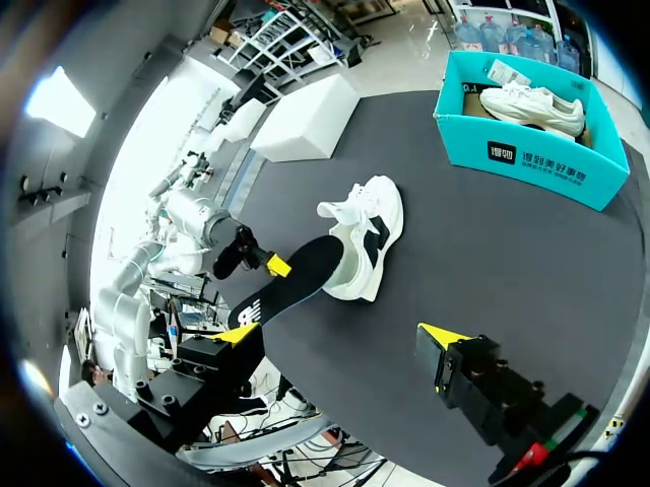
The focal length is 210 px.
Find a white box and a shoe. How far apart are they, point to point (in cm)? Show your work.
White box: at (303, 129), depth: about 55.2 cm
Shoe: at (369, 217), depth: about 42.0 cm
Gap in the image plane: about 33.6 cm
Depth gap = 55.2 - 42.0 = 13.2 cm
Distance = sqrt(gap in the image plane^2 + depth gap^2) = sqrt(33.6^2 + 13.2^2) = 36.1 cm
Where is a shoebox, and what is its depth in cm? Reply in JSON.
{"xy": [463, 122], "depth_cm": 27.0}
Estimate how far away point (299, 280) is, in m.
0.367
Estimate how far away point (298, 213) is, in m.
0.677
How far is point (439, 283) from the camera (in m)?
0.378
